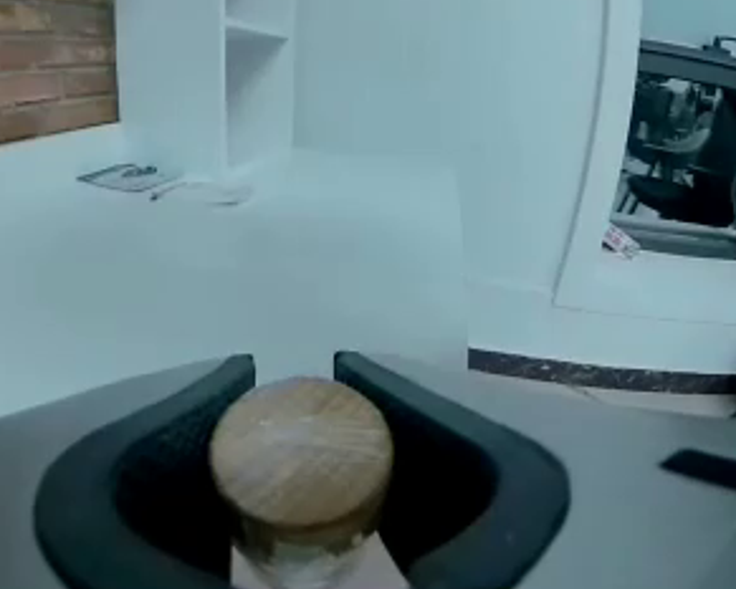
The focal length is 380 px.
delta depth the spot at pixel (388, 109) vs the spot at pixel (185, 44), in cm?
Answer:
Around 48.2cm deeper.
Say whether the spot at pixel (49, 334) sits closer to the lens than the spot at pixel (413, 89) does.
Answer:
Yep
Please compute the straight-line distance between the spot at pixel (413, 89) and the spot at pixel (185, 44). [cm]
Answer:
About 61.7cm.
Does the gap between the lens and the spot at pixel (317, 142) exceed 43cm?
Answer:
Yep
i need the depth for the spot at pixel (491, 36)
[cm]
Answer:
Looks like 80.2cm.
I'd like the distance from the camera to the spot at pixel (327, 390). [cm]
Answer:
I'd estimate 8.8cm.
Work out how far the spot at pixel (317, 142) is from the spot at pixel (49, 334). [cm]
Answer:
About 88.5cm, straight-line.
